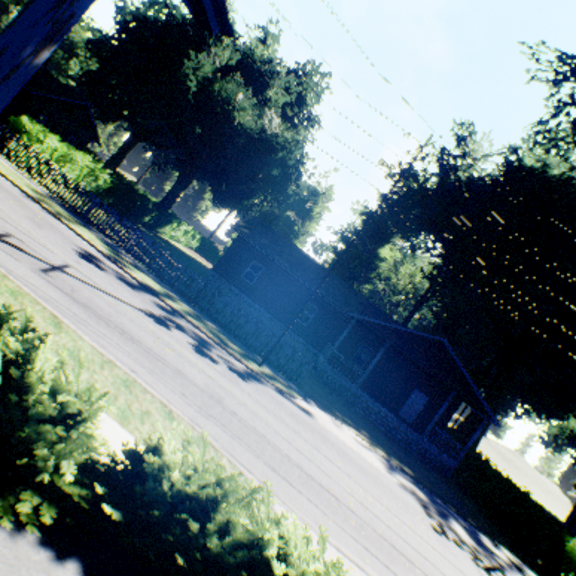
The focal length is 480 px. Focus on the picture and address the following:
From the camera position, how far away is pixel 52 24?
9.32 feet

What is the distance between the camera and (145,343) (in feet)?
39.7

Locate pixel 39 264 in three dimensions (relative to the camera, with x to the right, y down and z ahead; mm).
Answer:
(-6101, -634, 11851)

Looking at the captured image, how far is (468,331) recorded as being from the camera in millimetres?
62608

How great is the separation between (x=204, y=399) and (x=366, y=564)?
4713 millimetres

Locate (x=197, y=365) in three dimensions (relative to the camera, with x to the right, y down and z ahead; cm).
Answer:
(-251, 209, 1362)

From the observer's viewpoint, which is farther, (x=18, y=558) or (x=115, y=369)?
(x=115, y=369)

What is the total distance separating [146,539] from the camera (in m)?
5.21

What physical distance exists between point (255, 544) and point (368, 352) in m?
40.4

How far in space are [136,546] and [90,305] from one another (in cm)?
763

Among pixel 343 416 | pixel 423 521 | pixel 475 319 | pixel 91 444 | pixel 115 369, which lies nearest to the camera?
pixel 91 444

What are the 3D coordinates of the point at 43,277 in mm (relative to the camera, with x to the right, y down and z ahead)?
(-5647, -289, 11202)

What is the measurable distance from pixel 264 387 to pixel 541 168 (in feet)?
141

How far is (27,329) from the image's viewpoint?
5.68 metres

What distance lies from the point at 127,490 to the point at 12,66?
425 cm

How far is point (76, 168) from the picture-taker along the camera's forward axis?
27944mm

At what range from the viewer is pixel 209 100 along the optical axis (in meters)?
36.0

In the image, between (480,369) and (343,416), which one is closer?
(343,416)

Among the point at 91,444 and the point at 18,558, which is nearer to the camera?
the point at 18,558

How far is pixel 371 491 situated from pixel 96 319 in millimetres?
9171

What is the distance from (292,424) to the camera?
15036 mm

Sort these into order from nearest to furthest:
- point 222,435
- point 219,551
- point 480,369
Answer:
point 219,551
point 222,435
point 480,369

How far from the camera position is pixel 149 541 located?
524 centimetres
